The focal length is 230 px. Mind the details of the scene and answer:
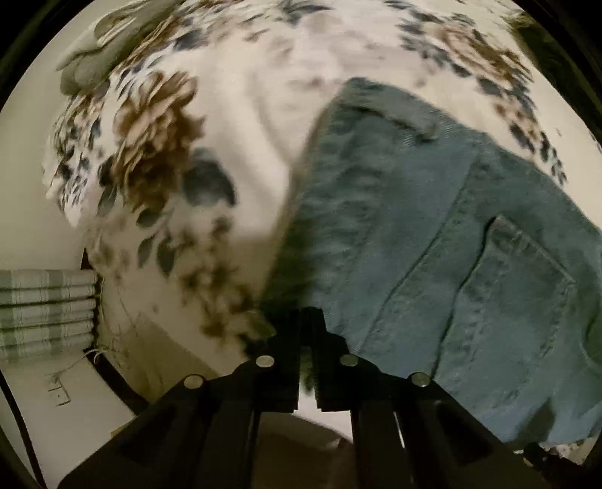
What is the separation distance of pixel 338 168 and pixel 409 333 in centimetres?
11.5

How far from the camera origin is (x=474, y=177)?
11.2 centimetres

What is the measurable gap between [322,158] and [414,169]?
0.054m

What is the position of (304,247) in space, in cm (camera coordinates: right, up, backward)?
(0.2, 0.3, -13.2)

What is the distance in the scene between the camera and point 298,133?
13.3cm

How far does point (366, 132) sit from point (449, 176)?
0.057 meters

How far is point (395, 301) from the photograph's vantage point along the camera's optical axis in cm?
13.5

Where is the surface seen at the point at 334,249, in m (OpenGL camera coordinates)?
(0.018, 0.002, -0.129)

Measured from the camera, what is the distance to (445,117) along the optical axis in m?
0.106

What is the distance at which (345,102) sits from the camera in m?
0.113

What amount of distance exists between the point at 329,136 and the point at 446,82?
112 millimetres

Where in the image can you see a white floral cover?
(233, 113)

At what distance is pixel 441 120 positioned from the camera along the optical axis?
0.106 meters

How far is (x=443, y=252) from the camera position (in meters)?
0.125

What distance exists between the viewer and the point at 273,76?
134 mm
